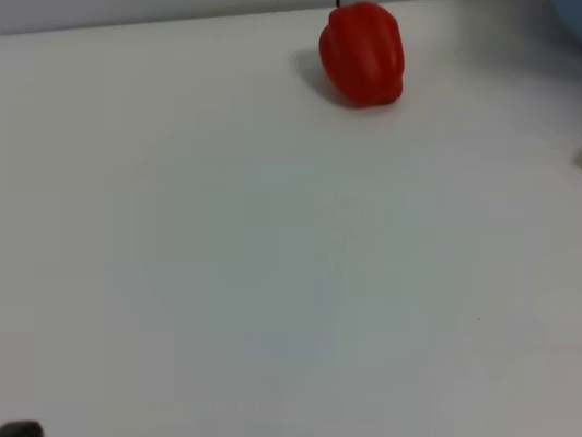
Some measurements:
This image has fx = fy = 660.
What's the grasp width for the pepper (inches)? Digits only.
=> 2.7
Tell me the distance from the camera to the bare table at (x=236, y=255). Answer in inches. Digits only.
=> 18.1
